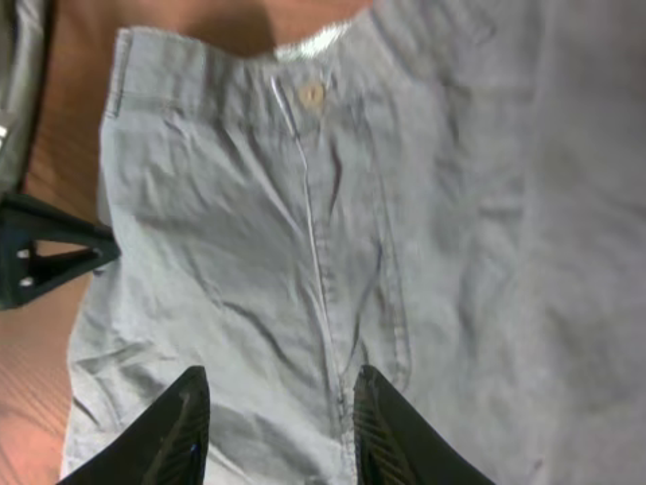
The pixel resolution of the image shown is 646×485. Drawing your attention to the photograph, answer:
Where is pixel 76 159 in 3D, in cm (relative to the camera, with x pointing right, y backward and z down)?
(-20.7, -34.6, -6.9)

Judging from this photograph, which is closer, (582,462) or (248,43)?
(582,462)

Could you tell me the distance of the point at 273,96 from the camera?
10.90 inches

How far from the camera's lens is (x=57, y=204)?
35.5 cm

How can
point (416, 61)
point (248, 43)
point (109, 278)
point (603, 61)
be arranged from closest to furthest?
point (603, 61), point (416, 61), point (248, 43), point (109, 278)

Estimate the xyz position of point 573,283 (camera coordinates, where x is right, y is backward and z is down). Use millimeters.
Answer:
(118, -217, 19)

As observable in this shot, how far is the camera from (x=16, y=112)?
351 millimetres

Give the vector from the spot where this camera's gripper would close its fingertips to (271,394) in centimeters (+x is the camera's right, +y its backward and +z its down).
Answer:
(-2.5, -18.4, 6.3)

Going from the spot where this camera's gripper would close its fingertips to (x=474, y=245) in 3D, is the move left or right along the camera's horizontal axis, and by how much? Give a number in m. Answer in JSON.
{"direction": "right", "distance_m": 0.087}

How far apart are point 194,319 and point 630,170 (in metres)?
0.260

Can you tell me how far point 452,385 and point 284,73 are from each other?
208 millimetres

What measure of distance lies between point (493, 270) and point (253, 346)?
15.2cm

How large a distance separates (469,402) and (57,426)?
0.339 metres

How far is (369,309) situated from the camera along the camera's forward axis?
10.02 inches

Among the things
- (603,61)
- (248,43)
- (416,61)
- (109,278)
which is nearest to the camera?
(603,61)

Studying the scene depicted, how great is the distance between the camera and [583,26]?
0.215 m

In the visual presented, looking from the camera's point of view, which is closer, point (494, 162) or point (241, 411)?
point (494, 162)

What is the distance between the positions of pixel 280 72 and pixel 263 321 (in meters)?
0.159

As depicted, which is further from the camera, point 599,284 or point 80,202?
point 80,202

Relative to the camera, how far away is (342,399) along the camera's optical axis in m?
0.261

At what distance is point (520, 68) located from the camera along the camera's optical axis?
8.87 inches

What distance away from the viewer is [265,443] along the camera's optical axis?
280mm

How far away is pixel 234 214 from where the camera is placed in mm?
288

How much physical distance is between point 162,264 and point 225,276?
0.047 m

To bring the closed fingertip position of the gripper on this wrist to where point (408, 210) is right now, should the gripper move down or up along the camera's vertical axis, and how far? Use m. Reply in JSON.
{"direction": "up", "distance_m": 0.052}

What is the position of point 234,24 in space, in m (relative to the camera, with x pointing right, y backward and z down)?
(-0.060, -0.288, -0.146)

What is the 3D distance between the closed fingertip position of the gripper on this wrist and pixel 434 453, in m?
0.040
